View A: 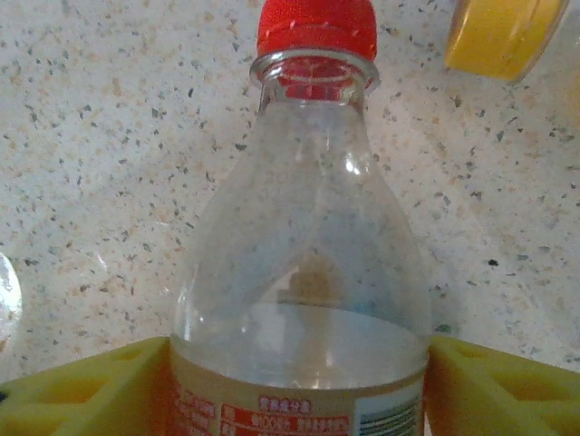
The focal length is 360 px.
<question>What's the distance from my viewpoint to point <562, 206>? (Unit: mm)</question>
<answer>Roughly 108 mm.</answer>
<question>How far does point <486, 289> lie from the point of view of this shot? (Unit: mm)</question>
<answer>Roughly 112 mm.</answer>
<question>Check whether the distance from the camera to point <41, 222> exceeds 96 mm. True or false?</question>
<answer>True.</answer>
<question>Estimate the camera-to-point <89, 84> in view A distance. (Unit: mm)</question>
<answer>Roughly 138 mm.</answer>
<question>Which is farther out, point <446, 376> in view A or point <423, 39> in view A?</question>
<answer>Point <423, 39> in view A.</answer>
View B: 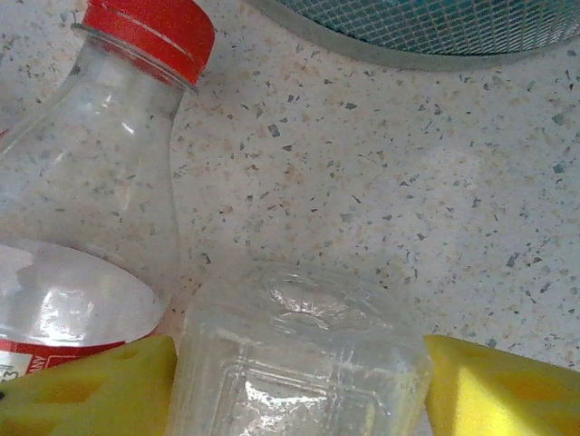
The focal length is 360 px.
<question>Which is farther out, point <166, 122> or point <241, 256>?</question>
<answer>Point <241, 256>.</answer>
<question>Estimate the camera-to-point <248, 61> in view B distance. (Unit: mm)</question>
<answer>Roughly 124 mm.</answer>
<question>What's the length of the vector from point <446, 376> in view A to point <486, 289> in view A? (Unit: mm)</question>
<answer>Roughly 48 mm.</answer>
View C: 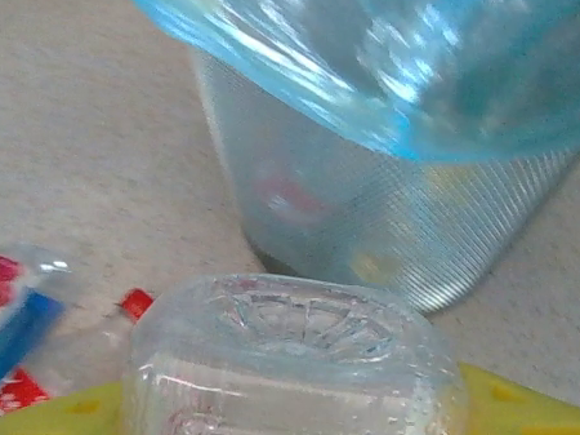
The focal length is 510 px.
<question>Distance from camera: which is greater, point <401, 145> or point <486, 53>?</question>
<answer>Point <401, 145>.</answer>
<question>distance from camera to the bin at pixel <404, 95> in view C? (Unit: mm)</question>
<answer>Roughly 143 mm.</answer>
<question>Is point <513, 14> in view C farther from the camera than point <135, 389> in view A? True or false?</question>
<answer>True.</answer>
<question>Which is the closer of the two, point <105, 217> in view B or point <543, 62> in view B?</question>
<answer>Point <105, 217> in view B.</answer>
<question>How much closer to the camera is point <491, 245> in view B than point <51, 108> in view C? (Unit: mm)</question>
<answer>372 mm.</answer>
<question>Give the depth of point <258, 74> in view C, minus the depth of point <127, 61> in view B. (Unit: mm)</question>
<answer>82 mm.</answer>
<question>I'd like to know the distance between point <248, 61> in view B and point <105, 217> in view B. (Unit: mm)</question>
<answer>Roughly 74 mm.</answer>
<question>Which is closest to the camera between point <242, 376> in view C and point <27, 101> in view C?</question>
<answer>Point <242, 376> in view C.</answer>
